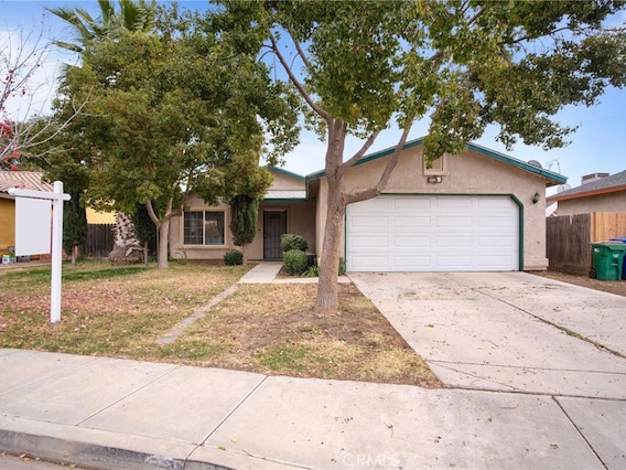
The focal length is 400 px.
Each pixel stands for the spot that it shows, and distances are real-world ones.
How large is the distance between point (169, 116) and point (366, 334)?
8116 mm

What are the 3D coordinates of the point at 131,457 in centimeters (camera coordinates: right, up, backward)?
(-128, -157, -281)

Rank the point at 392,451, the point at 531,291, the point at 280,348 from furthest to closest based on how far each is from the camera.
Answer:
the point at 531,291 → the point at 280,348 → the point at 392,451

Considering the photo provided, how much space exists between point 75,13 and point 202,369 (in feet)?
55.0

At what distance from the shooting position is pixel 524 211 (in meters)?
12.5

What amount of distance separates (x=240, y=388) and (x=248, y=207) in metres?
11.9

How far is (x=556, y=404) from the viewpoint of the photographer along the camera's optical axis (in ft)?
11.5

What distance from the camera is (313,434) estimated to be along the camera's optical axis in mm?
3000

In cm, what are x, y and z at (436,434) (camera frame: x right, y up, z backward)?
(95, -152, -302)

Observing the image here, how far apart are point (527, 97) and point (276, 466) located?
759cm

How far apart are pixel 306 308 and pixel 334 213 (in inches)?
69.5

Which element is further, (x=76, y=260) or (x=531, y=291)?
(x=76, y=260)

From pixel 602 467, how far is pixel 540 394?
109 cm

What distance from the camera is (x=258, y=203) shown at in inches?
642

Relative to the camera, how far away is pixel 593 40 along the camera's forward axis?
711 cm

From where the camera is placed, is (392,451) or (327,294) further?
(327,294)

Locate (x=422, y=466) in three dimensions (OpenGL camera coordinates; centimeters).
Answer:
(73, -154, -264)

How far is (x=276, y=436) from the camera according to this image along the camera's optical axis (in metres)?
2.98

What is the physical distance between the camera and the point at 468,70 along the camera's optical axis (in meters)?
7.97

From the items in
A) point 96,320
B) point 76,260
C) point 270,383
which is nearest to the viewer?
point 270,383

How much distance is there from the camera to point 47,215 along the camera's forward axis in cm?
640

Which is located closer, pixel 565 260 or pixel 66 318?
pixel 66 318

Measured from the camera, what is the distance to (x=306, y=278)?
38.0 feet
